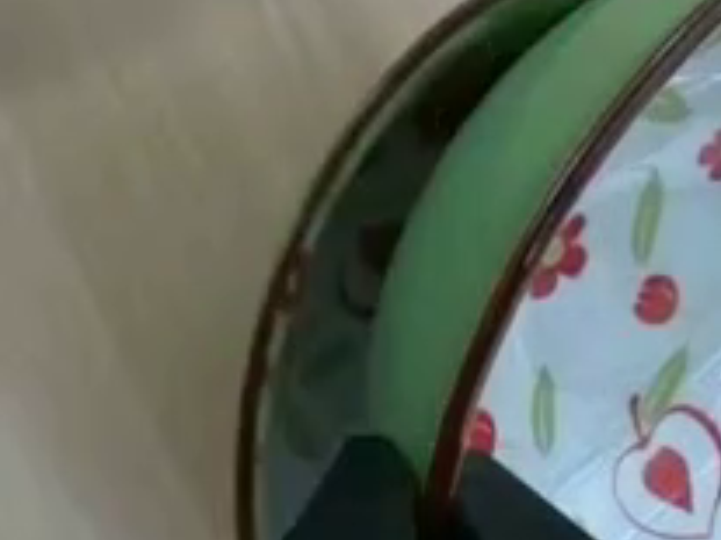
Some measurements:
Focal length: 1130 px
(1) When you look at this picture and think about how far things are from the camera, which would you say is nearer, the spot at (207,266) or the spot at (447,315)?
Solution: spot at (447,315)
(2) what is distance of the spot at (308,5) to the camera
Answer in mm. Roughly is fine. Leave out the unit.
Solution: 176
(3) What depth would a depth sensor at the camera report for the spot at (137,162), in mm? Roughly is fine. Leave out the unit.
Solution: 165
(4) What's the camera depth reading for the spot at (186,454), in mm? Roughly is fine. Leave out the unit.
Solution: 175
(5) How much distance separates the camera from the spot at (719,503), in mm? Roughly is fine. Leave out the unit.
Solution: 160
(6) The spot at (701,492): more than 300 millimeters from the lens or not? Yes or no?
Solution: No
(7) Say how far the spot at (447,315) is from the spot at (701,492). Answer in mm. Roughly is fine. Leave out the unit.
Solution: 78
